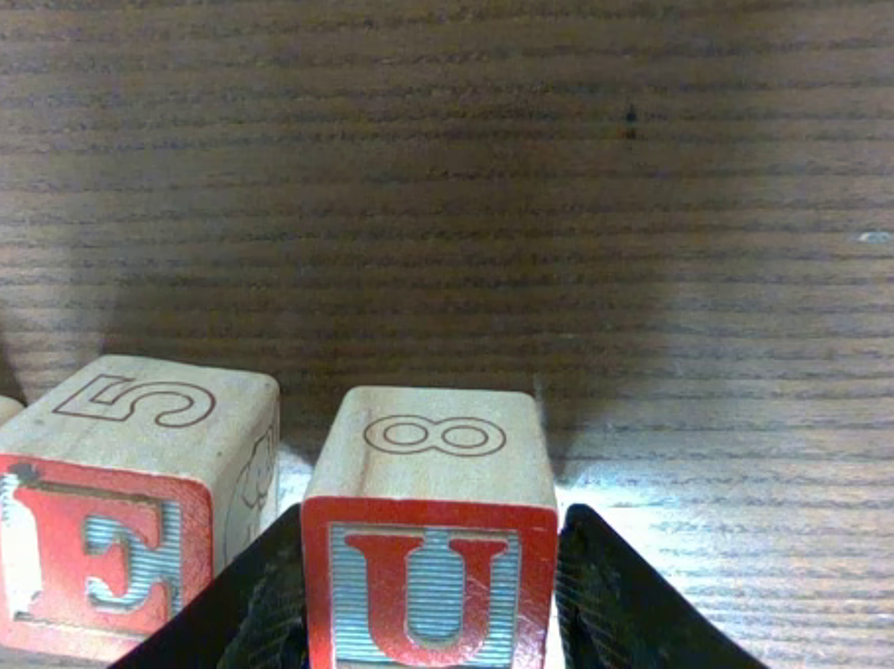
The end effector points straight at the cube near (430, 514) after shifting 0.1 cm right and 2.0 cm up.
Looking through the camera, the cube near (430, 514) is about 7.3 cm away.
